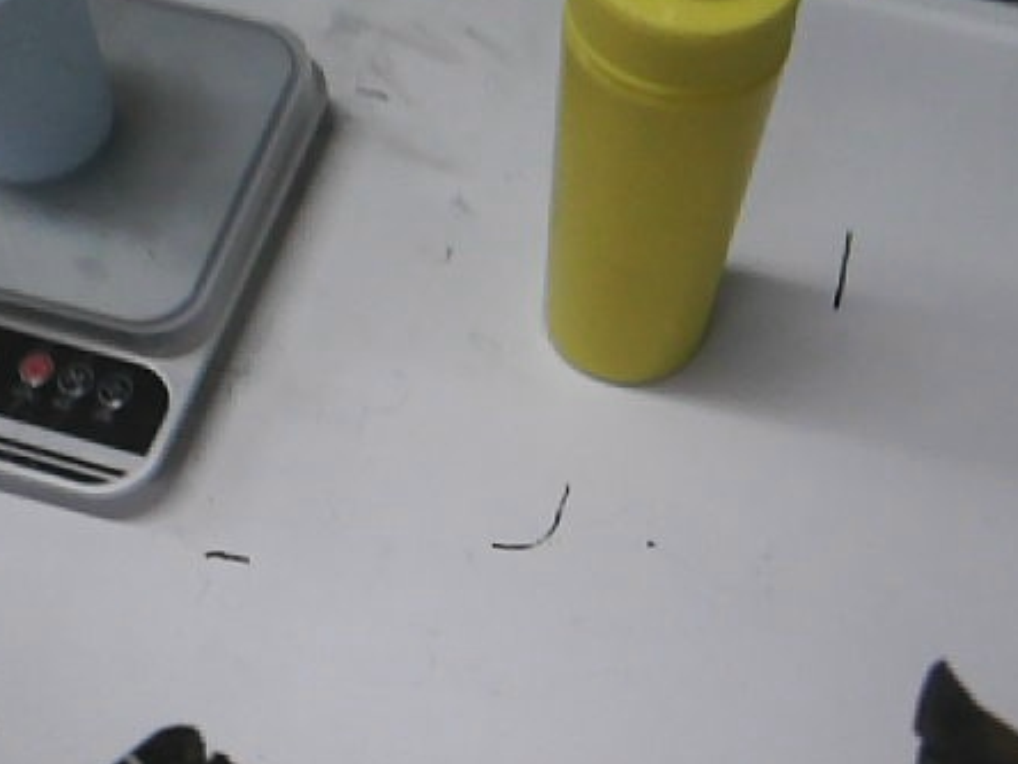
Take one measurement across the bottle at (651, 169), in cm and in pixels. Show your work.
Actual span ≈ 5.5 cm
Endpoints: (556, 163), (746, 176)
Span in the image = sqrt((746 - 556)^2 + (176 - 163)^2) = 190 px
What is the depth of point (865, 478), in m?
0.42
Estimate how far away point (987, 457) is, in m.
0.42
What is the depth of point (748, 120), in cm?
30.7
